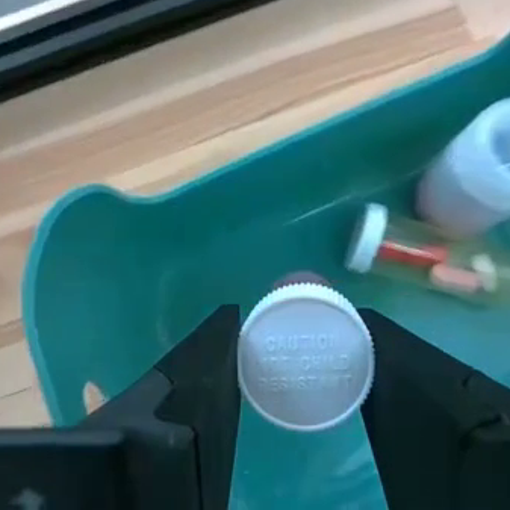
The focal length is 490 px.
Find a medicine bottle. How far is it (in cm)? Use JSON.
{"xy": [306, 360], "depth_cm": 8.8}
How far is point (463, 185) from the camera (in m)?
0.162
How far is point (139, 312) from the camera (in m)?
0.185
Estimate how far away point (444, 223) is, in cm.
18.5
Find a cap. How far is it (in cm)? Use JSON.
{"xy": [247, 360], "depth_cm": 8.7}
